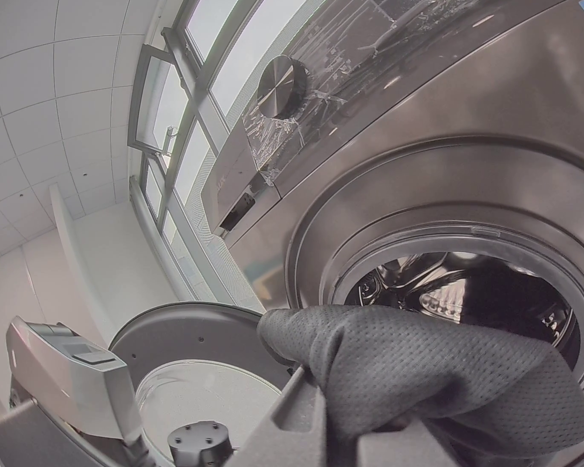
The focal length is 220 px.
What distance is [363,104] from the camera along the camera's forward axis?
0.144 m

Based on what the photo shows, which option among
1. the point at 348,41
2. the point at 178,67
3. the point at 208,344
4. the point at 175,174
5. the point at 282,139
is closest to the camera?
the point at 348,41

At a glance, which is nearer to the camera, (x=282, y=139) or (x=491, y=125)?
(x=491, y=125)

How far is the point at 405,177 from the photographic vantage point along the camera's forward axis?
0.505 ft

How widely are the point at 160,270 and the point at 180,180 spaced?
1776 millimetres

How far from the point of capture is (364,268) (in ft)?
0.700

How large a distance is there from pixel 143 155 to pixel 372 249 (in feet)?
12.238

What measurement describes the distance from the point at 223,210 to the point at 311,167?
18.5 cm

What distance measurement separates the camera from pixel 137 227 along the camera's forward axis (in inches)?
135.01

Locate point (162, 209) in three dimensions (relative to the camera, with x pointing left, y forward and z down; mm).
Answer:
(1910, 3076, -340)

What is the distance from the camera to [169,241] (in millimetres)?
3522

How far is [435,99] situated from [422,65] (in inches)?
0.97

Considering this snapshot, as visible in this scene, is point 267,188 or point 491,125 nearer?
point 491,125

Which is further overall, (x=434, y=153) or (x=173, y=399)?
(x=173, y=399)

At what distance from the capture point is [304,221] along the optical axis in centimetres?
24.5

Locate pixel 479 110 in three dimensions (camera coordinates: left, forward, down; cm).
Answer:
(-11.3, 9.5, -7.8)

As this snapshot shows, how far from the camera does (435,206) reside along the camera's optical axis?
0.487ft

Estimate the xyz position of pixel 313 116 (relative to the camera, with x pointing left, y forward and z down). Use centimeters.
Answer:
(-1.5, 17.5, -9.9)

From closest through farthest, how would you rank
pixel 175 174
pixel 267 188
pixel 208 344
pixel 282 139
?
pixel 282 139
pixel 267 188
pixel 208 344
pixel 175 174

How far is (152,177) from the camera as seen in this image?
115.01 inches

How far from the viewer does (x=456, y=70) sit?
0.306 ft

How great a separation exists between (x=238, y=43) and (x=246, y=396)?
173.6 cm

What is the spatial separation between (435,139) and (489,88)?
50 mm
